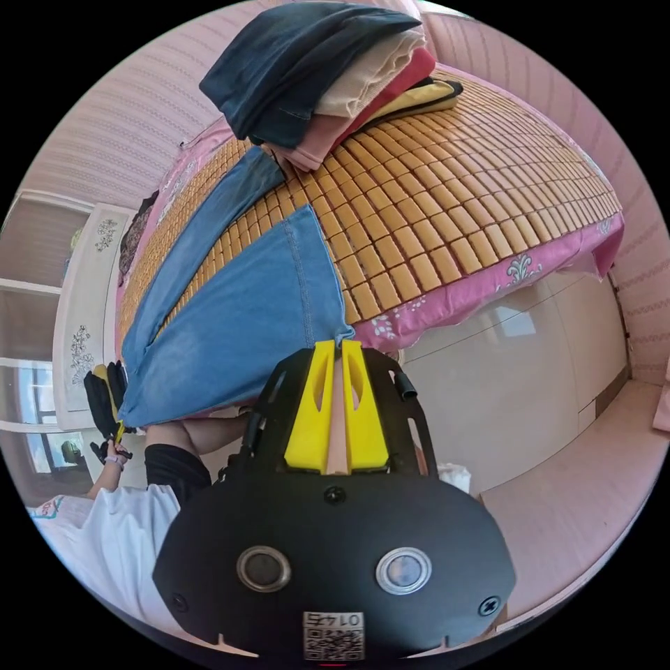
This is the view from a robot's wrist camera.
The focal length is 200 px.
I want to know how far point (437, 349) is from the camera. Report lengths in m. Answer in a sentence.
From the lens, point (437, 349) is about 0.668 meters away.
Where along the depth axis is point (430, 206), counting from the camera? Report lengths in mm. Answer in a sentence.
The distance between the lens and point (430, 206) is 193 millimeters.
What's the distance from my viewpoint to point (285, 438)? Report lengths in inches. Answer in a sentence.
Relative to the camera, point (285, 438) sits at a depth of 2.5 inches.
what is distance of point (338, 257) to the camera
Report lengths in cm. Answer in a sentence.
Seen from the camera, point (338, 257) lies at a depth of 24.1 centimeters.
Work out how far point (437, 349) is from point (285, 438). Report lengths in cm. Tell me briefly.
Straight-line distance, point (437, 349) to point (285, 438): 72.8 centimeters.
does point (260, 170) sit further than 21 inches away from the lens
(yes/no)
no
